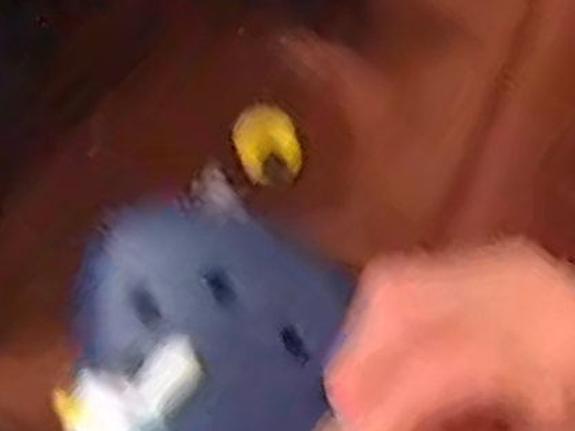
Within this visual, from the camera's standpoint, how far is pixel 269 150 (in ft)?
1.382

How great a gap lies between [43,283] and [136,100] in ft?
0.273

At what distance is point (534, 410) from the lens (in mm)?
280

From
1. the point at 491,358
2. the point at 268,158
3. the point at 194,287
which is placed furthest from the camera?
the point at 268,158

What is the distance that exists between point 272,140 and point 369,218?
0.050 m

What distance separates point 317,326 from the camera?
1.125 ft

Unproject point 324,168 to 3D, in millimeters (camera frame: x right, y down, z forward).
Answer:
(15, -19, 424)

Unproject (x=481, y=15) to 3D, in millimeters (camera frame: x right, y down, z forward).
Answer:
(85, -88, 459)

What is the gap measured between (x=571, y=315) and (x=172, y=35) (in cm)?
21.1

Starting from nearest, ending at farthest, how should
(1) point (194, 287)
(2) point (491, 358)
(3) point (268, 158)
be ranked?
(2) point (491, 358)
(1) point (194, 287)
(3) point (268, 158)

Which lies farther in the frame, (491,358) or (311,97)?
(311,97)

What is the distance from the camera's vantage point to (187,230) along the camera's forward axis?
35.7 centimetres

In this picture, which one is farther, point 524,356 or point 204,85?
point 204,85

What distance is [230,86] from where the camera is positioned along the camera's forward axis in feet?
1.404

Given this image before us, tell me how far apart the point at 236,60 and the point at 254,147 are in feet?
0.122

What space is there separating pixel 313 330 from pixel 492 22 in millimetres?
190

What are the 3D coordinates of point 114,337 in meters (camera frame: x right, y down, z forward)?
(-0.056, 0.039, 0.338)

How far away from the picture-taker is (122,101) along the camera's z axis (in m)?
0.427

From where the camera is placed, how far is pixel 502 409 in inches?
11.01

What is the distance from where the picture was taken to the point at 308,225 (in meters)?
0.418

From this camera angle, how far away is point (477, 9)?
46.2 centimetres

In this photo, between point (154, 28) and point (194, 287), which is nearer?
point (194, 287)

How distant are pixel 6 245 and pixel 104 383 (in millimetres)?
97
